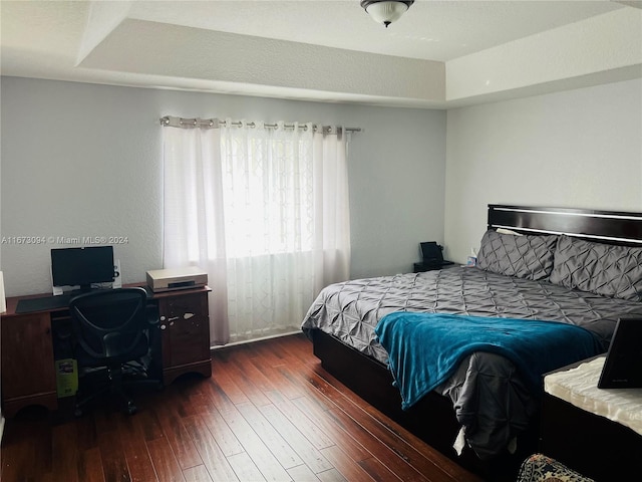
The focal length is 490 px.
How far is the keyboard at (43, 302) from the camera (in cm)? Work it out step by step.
Edges: (16, 306), (70, 301)
Actual size ≈ 37.6 cm
Size in pixels = √((70 - 16)² + (306 - 301)²) = 54 px
Depth = focal length · actual size / size in pixels = 490 · 37.6 / 54 = 341.2 cm
